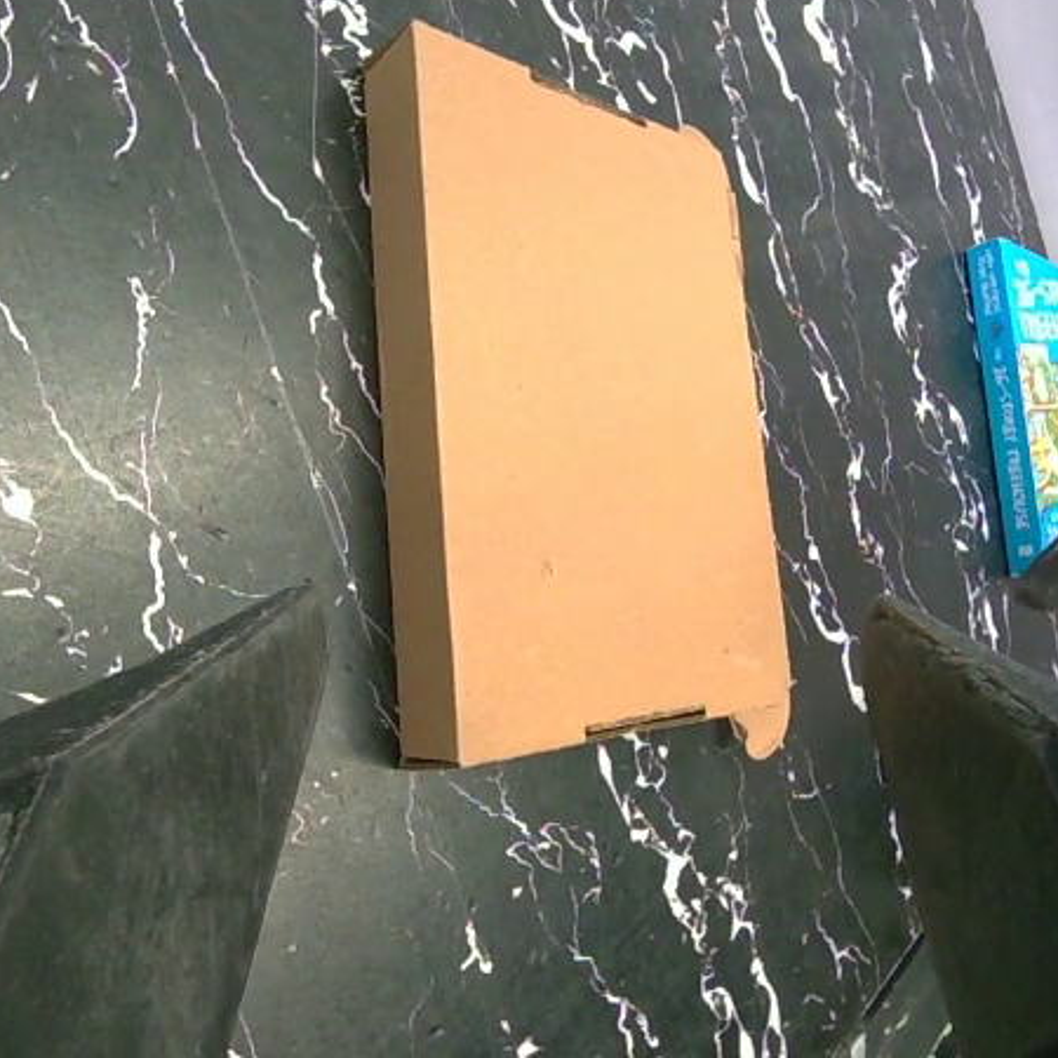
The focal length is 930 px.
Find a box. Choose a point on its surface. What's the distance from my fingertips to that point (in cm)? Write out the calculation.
Where the fingertips would meet: pixel (587, 617), depth: about 14.9 cm
Box: pixel (581, 523), depth: about 26.1 cm
Forward = object depth - fingertip depth = 26.1 - 14.9 = 11.2 cm
Right of the fingertips: about -0.3 cm
Down from the fingertips: about -1.2 cm
Total distance = sqrt(forward^2 + right^2 + down^2) = sqrt(11.2^2 + (-0.3)^2 + (-1.2)^2) = 11.3 cm
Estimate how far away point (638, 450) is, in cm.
28.2
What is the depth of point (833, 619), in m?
0.40
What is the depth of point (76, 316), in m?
0.21
